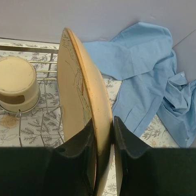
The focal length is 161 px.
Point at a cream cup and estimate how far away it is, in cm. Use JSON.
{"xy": [14, 83], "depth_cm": 23.1}
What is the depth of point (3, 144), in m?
0.297
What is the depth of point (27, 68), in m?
0.245
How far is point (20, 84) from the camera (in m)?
0.234
